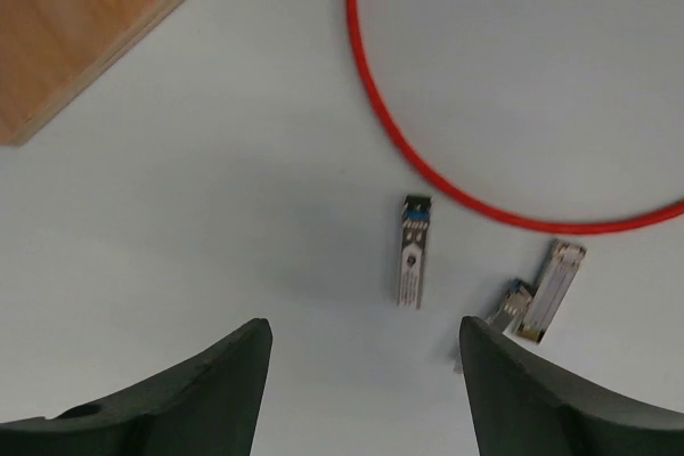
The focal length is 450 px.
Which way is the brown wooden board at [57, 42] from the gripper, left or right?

Easy: left.

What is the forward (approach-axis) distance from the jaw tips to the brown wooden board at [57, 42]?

6.2 inches more.

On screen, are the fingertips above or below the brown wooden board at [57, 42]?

In the picture, the fingertips are below the brown wooden board at [57, 42].

